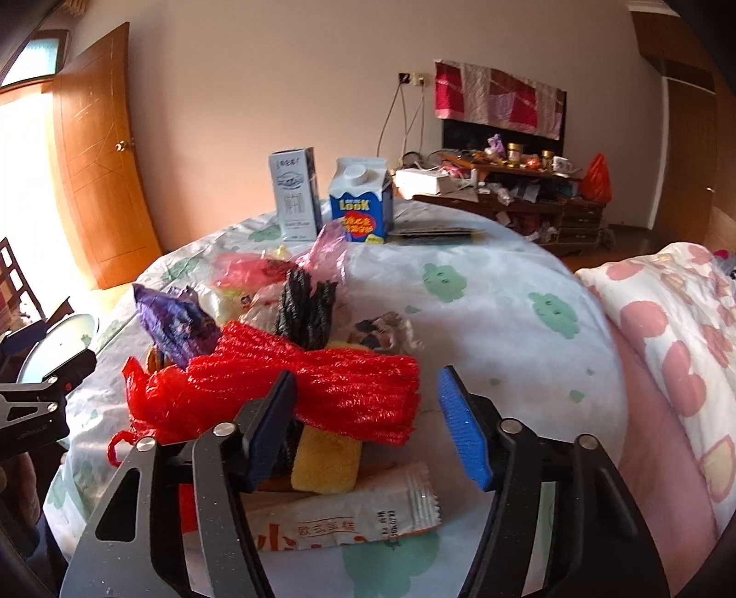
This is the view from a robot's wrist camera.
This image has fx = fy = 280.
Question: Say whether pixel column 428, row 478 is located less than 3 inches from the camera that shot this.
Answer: No.

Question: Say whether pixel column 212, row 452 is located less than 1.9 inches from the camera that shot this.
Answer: No.

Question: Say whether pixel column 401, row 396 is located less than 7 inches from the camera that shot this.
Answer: Yes.

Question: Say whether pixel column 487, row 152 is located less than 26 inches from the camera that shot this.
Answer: No.

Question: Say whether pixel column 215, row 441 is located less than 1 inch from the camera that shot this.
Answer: No.

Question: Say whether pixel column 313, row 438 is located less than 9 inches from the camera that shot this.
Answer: Yes.

